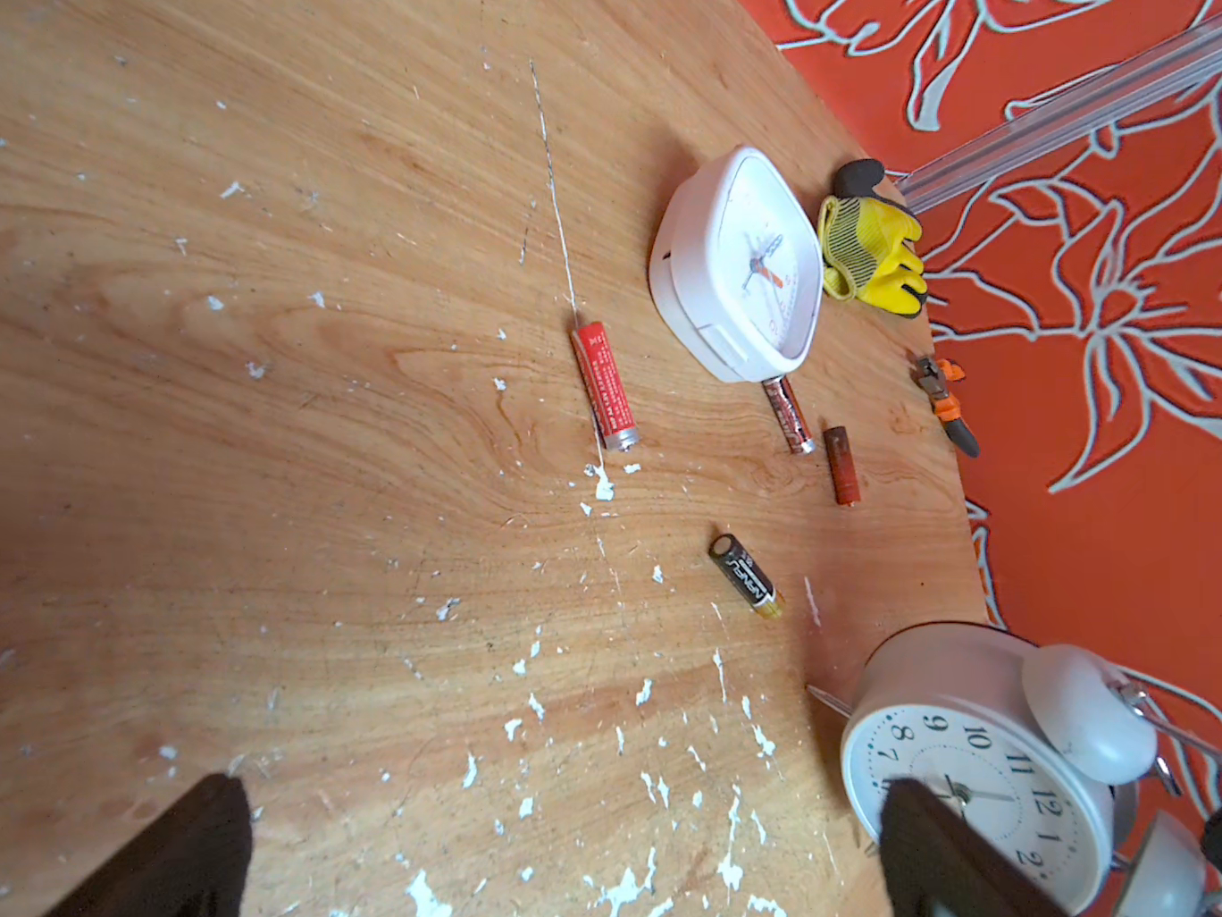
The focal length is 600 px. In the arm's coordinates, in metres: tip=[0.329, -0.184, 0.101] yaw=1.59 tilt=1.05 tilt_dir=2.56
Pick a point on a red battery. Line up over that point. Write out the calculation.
Red battery: pixel (620, 435)
Going straight down, the gripper lands at: (346, 766)
Error right in the image ~ 0.091 m
Error up in the image ~ 0.105 m
Image right, in the arm's axes = (cos(yaw), sin(yaw)) = (cos(1.59), sin(1.59)) = (-0.019, 1.000)
Image up, in the arm's axes = (-sin(yaw), cos(yaw)) = (-1.000, -0.019)
Move = error right * image right + error up * image up = 0.091 * (-0.019, 1.000) + 0.105 * (-1.000, -0.019) = (-0.107, 0.089) m
Target = tip + move = (0.329, -0.184) + (-0.107, 0.089) = (0.222, -0.095) m
Distance to move = sqrt((-0.107)**2 + 0.089**2) = 0.139 m
Lined up to begin with (within 0.02 m)? 0.139 >= 0.02, so no
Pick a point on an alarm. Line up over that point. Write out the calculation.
Alarm: pixel (733, 265)
Going straight down, the gripper lands at: (346, 766)
Error right in the image ~ 0.145 m
Error up in the image ~ 0.193 m
Image right, in the arm's axes = (cos(yaw), sin(yaw)) = (cos(1.59), sin(1.59)) = (-0.019, 1.000)
Image up, in the arm's axes = (-sin(yaw), cos(yaw)) = (-1.000, -0.019)
Move = error right * image right + error up * image up = 0.145 * (-0.019, 1.000) + 0.193 * (-1.000, -0.019) = (-0.196, 0.141) m
Target = tip + move = (0.329, -0.184) + (-0.196, 0.141) = (0.133, -0.043) m
Distance to move = sqrt((-0.196)**2 + 0.141**2) = 0.241 m
Lined up to begin with (within 0.02 m)? 0.241 >= 0.02, so no
